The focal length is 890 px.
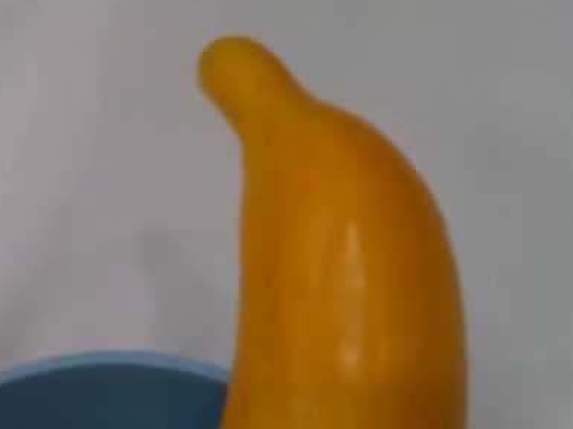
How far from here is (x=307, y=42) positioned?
0.326m

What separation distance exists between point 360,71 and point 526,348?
0.112 metres

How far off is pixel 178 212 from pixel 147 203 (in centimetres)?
1.3

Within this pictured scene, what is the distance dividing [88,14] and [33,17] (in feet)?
0.081

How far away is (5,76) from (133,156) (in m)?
0.073

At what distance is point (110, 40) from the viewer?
1.126 ft

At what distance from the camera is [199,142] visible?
309 mm

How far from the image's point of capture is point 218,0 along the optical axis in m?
0.341

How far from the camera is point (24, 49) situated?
0.352 m

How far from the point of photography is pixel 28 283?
30.3cm

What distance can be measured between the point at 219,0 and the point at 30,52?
7.8cm

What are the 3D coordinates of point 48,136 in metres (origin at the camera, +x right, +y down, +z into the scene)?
(-0.088, -0.029, 0.329)

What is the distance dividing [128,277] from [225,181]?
46mm

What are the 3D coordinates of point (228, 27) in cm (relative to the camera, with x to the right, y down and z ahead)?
(-2.1, -6.9, 33.4)

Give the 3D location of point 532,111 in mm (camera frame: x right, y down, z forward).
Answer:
(79, -33, 297)

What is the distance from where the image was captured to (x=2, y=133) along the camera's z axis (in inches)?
13.18

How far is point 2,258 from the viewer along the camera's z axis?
31.0 cm

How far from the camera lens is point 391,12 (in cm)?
32.4
